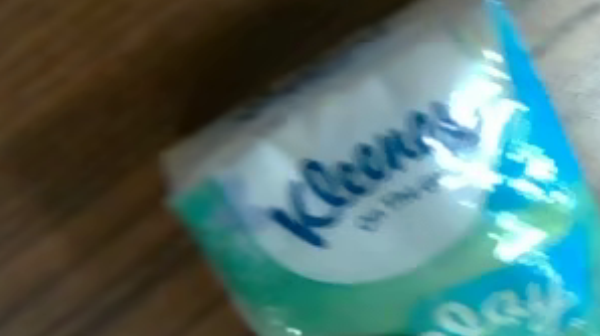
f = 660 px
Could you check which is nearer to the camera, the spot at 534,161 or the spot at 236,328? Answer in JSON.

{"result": "spot at 534,161"}

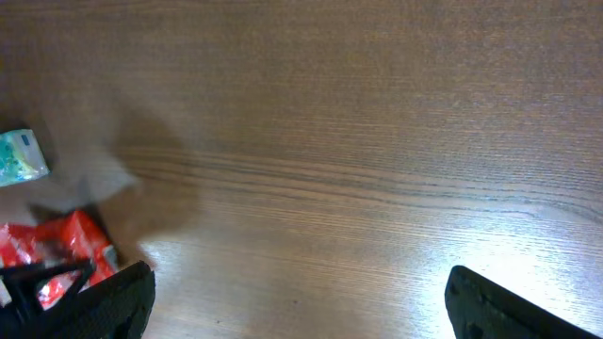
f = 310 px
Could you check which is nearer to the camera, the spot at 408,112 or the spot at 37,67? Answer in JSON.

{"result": "spot at 408,112"}

